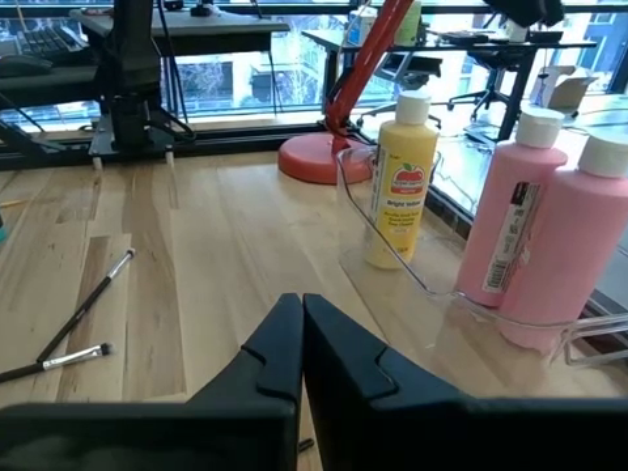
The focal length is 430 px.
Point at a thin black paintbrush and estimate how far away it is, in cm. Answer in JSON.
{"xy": [102, 351], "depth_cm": 32.3}
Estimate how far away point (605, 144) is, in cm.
25.5
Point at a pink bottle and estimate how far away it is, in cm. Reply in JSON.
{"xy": [529, 158], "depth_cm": 30.2}
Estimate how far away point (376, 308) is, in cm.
37.2
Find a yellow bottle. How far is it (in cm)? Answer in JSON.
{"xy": [407, 135], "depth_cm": 35.0}
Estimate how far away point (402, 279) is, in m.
0.408
